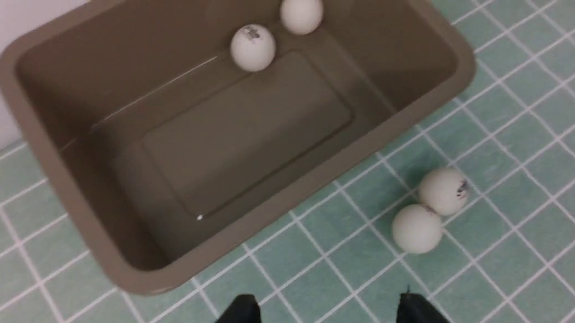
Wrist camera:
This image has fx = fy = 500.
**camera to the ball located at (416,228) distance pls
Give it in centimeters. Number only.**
37.9

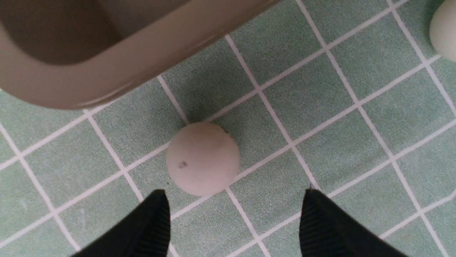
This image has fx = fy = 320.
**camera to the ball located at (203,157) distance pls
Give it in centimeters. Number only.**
15.5

